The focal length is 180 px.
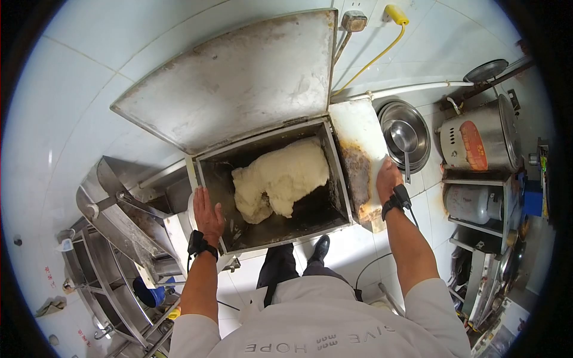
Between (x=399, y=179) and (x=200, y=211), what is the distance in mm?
581

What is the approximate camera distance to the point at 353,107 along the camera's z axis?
1.561 ft

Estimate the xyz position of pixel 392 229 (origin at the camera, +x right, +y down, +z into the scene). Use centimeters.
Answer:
(25.9, 10.5, 36.0)

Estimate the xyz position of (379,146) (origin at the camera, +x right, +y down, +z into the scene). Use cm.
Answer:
(29.3, -11.1, 47.6)

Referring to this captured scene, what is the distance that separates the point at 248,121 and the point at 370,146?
0.347 metres

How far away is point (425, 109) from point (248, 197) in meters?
1.655

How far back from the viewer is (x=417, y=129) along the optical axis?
2.348 ft

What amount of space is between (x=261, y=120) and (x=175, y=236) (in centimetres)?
46.3

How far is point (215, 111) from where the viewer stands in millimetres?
364

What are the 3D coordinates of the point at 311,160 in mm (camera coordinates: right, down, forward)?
(102, -76, 587)

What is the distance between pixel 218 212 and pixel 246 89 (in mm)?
343

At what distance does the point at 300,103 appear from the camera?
41.8cm

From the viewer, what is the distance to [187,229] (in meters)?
0.554

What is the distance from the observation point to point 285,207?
650 millimetres

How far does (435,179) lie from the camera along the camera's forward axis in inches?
47.51

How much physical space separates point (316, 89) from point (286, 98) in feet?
0.239

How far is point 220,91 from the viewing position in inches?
12.16

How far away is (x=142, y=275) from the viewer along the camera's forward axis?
0.558 m
